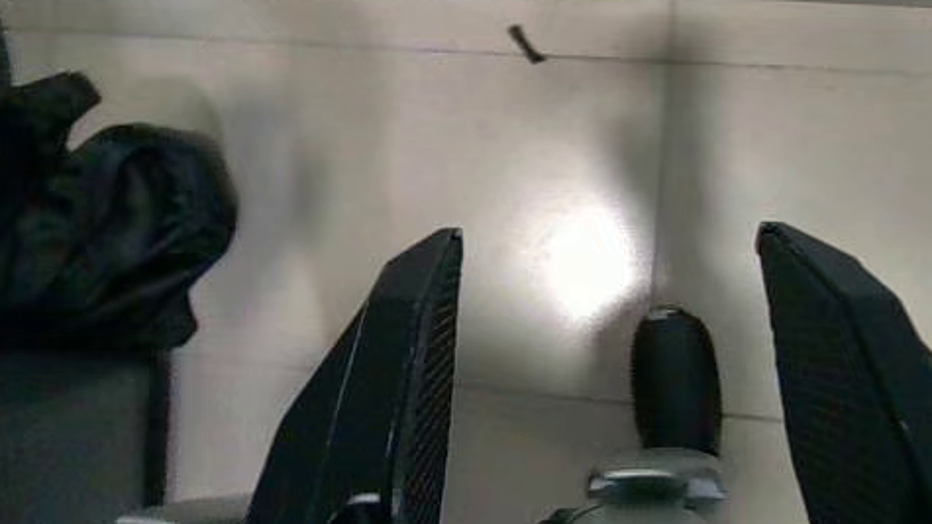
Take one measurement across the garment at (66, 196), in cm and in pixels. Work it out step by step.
Physical size ~ 24.4 cm
Edges: (66, 75), (66, 344)
Size in pixels = 344 - 75 = 269 px
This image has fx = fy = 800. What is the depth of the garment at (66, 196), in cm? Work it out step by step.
Depth = focal length * physical size / size in pixels = 800 * 24.4 / 269 = 72.6 cm
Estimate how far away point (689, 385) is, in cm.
62.6
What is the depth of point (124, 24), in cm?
75.0
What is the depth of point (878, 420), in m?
0.076
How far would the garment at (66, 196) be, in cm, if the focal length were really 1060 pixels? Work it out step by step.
Depth = focal length * physical size / size in pixels = 1060 * 24.4 / 269 = 96.1 cm
